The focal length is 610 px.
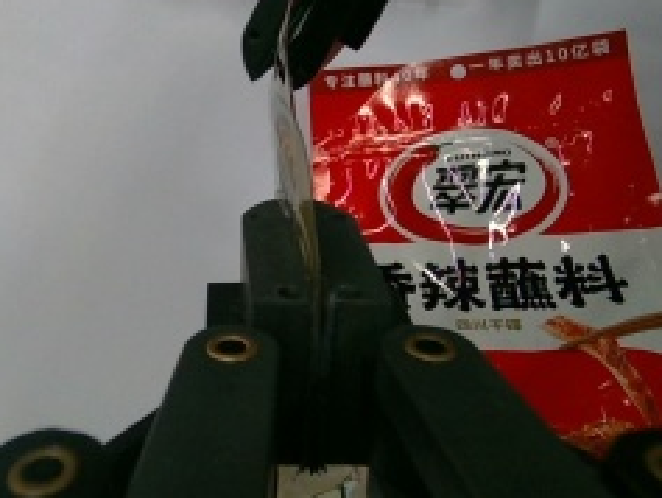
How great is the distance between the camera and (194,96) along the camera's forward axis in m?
0.36

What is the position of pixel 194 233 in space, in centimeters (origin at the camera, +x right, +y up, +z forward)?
(-7.3, 0.8, 31.5)

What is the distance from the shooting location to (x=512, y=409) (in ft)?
0.22

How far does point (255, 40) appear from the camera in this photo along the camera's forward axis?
0.475 ft

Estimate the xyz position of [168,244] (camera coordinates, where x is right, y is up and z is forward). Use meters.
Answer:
(-0.086, 0.002, 0.313)

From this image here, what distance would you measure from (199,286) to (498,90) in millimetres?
184

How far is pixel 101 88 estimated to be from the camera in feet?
1.20

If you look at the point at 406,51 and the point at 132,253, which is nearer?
the point at 132,253

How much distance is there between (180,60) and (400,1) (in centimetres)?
14.4

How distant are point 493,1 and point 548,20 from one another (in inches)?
1.36

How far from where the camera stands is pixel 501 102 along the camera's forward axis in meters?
0.33

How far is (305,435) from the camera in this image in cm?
8.6

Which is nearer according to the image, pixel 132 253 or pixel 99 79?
pixel 132 253

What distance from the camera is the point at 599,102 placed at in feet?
1.05

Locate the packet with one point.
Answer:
(286, 146)

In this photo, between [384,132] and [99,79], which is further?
[99,79]

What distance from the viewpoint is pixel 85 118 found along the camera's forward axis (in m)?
0.36

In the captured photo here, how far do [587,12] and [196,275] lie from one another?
268mm
